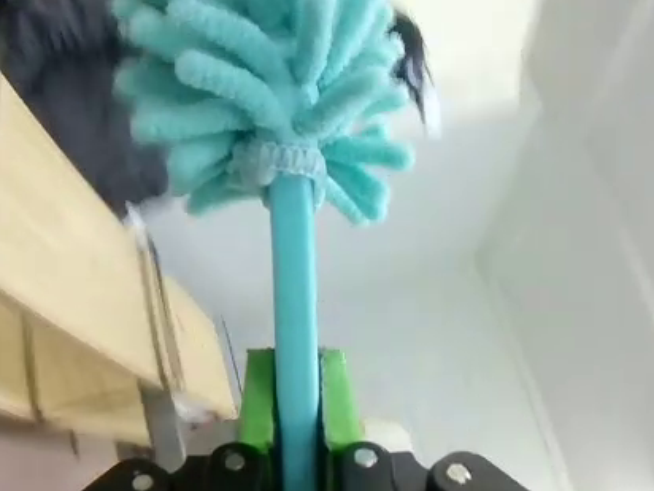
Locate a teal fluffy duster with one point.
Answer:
[259, 19]

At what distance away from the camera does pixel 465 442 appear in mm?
3306

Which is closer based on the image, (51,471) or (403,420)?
(51,471)

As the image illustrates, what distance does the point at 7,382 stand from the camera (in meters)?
0.602

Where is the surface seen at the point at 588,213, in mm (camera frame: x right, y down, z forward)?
(1183, -138, 2425)

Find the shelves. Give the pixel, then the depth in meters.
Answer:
(19, 258), 0.389 meters

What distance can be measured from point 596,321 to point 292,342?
2765 mm

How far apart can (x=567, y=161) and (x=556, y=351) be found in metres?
1.135

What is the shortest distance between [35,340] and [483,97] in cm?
212.9

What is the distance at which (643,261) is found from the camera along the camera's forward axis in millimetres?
2091

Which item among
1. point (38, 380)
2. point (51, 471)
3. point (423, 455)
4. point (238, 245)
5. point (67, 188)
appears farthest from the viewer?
point (423, 455)

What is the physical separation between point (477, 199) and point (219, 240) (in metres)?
1.400

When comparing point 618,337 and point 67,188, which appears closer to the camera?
point 67,188

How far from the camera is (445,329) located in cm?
354.1

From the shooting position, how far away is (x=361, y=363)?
3.572m

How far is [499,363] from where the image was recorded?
3417 millimetres

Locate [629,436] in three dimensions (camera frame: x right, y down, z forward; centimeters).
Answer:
(143.6, 89.6, 236.6)

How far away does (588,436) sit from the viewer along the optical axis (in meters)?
2.786

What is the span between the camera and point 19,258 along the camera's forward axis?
1.275ft
